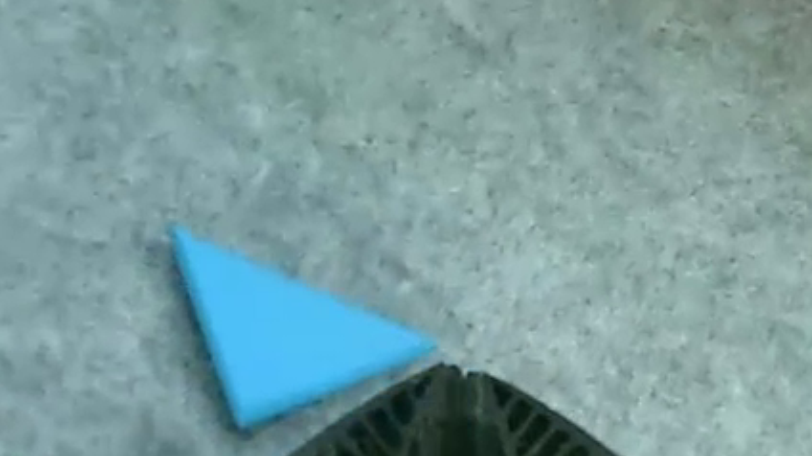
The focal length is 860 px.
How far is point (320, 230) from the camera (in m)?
0.15
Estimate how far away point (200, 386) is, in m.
0.14
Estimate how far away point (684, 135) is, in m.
0.18
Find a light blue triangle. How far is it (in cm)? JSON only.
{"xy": [288, 345], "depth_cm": 13.9}
